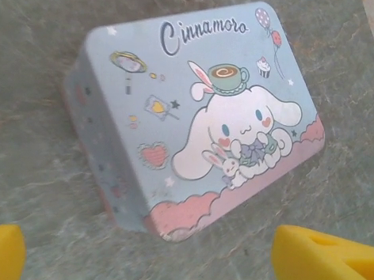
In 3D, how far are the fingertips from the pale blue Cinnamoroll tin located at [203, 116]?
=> 11.6 cm
